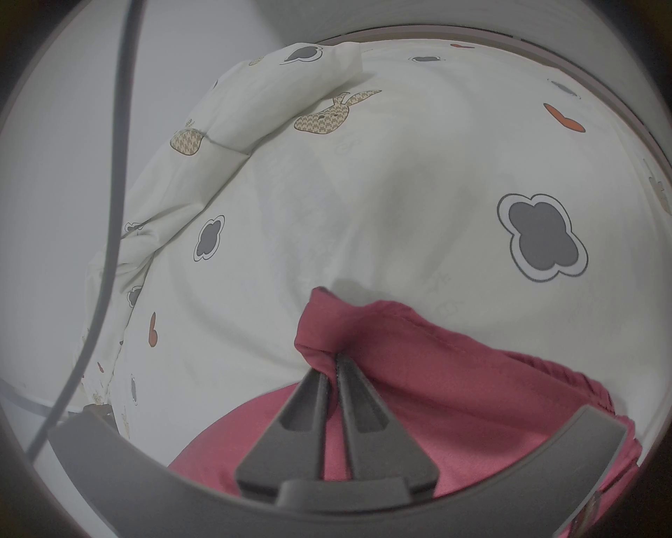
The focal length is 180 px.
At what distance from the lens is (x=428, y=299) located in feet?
0.213

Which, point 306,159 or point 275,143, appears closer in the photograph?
point 306,159

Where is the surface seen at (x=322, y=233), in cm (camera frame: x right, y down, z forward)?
(-0.7, -1.9, 9.3)

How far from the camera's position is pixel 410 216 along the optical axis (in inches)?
3.08

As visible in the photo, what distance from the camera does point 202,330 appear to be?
0.355 feet

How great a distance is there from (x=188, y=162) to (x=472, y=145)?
223 mm

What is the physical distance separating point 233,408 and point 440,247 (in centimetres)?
13.7

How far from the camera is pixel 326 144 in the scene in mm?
119

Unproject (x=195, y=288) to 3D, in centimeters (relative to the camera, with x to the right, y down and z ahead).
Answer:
(-11.6, 1.6, 12.6)

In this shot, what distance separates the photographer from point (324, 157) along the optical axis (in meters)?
0.114

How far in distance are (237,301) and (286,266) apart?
1.58 inches

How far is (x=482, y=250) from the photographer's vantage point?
0.203ft

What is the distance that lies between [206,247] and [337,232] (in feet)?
0.405

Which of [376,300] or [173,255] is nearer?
[376,300]

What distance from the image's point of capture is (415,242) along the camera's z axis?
74 millimetres

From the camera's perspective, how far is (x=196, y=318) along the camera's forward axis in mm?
115

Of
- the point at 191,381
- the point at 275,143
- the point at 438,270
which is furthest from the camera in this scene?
the point at 275,143

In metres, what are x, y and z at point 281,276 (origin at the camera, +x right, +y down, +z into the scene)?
(-0.029, 0.004, 0.094)

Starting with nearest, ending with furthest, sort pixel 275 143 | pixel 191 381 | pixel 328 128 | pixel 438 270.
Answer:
pixel 438 270
pixel 191 381
pixel 328 128
pixel 275 143

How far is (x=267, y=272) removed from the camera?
0.099 metres

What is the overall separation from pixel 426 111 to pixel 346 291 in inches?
5.45

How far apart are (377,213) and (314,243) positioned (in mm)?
35

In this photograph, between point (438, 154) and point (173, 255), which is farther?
point (173, 255)
